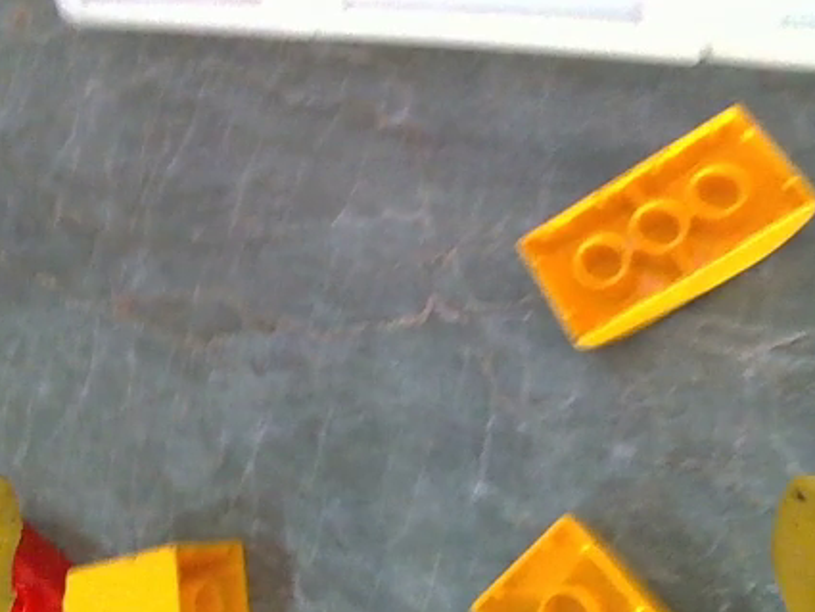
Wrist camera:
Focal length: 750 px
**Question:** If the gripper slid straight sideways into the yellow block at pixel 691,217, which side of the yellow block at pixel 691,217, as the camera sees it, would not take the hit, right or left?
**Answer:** right

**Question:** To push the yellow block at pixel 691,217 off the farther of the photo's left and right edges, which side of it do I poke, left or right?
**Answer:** right

